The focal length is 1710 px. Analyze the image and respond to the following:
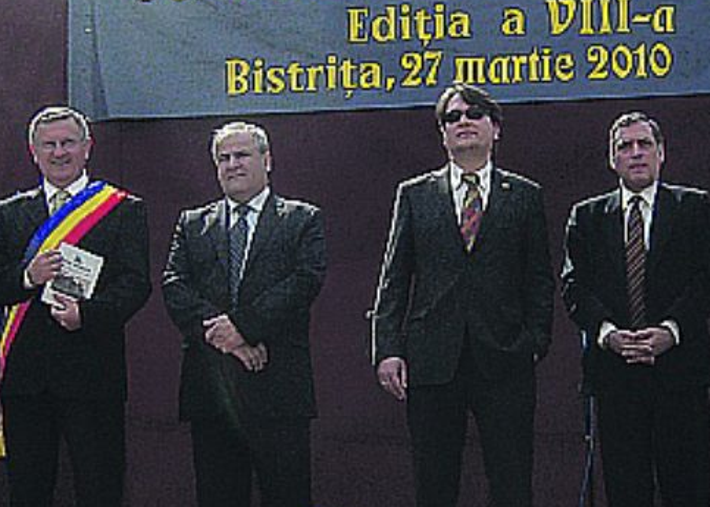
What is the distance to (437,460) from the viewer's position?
5184mm

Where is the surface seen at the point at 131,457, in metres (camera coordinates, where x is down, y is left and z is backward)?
(0.78, 0.85, -6.54)

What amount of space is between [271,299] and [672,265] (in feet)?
4.07

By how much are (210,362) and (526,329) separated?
1.01 meters

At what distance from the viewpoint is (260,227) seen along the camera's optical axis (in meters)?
5.46

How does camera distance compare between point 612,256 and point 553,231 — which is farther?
point 553,231

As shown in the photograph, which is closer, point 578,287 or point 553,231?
point 578,287

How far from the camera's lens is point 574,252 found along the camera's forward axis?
541cm

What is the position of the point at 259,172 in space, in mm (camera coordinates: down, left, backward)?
(-259, 306, -5509)

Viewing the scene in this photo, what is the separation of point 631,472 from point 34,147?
218cm

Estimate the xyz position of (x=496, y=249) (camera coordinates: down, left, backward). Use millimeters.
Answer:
(-13, -427, -5187)

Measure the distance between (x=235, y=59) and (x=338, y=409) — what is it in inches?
53.4

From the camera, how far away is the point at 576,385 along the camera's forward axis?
6306mm

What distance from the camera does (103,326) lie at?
540 cm

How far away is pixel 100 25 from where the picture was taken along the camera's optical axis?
636 centimetres

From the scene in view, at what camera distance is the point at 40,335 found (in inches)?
214

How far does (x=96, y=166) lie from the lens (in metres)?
6.52

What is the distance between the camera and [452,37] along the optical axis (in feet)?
20.1

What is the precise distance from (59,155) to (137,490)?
1578 mm

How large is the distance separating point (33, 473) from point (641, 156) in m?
2.19
